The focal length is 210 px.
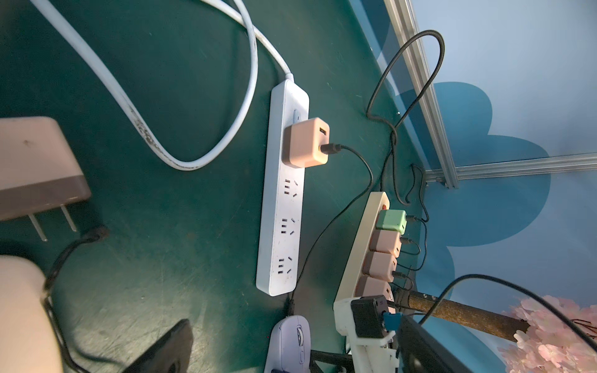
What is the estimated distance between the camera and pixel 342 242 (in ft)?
1.217

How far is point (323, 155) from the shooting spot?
209 mm

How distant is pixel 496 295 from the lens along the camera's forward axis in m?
0.610

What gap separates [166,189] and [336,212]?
256mm

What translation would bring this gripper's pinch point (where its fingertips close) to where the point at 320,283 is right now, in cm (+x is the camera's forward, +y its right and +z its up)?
(23.0, 4.0, -6.6)

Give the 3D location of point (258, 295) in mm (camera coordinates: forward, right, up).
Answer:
(241, -42, -99)

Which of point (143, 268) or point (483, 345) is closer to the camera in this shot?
point (143, 268)

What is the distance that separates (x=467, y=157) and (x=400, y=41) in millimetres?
502

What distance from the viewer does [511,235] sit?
2.057ft

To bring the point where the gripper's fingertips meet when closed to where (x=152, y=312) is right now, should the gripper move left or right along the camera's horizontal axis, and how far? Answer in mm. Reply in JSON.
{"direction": "left", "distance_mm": 114}

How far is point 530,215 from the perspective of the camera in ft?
2.017

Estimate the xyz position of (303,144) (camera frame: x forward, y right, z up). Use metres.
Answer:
(0.206, 0.009, 0.054)

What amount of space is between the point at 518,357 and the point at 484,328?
67 mm

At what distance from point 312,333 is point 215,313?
17.2 cm

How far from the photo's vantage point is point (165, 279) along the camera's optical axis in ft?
0.570

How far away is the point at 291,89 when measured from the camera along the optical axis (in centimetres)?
23.4

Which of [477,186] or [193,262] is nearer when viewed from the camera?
[193,262]

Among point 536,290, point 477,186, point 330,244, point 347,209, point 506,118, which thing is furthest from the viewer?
point 477,186

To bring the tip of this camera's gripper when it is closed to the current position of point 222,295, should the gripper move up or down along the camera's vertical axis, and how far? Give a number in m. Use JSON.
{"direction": "down", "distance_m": 0.036}

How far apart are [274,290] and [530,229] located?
2.647 feet

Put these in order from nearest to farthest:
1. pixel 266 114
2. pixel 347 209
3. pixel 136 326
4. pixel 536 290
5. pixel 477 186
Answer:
1. pixel 136 326
2. pixel 266 114
3. pixel 347 209
4. pixel 536 290
5. pixel 477 186

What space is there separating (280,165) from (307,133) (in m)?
0.044

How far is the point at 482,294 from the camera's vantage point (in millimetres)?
628

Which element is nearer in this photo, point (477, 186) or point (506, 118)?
point (506, 118)

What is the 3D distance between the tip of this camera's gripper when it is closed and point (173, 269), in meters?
0.132

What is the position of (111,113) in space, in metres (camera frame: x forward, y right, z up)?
(0.148, -0.130, 0.059)

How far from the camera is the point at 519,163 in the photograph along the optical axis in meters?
0.639
